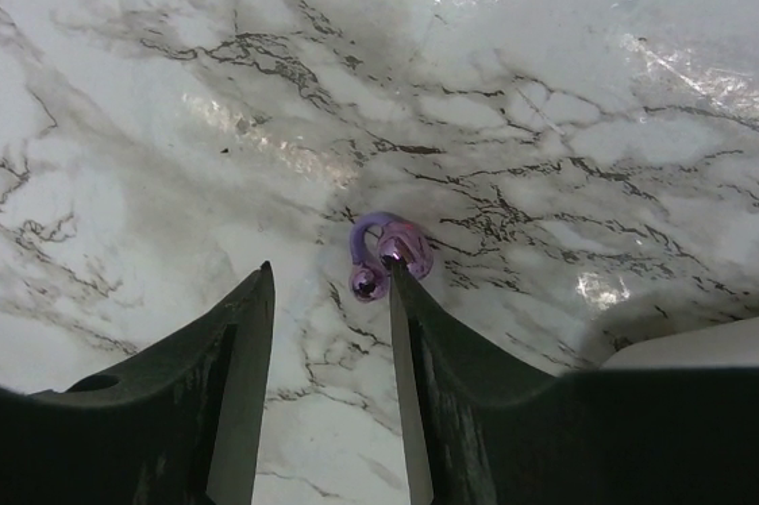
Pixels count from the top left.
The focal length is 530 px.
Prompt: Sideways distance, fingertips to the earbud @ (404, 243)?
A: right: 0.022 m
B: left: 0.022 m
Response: A

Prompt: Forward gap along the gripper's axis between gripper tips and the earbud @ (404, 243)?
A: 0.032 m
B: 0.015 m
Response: B

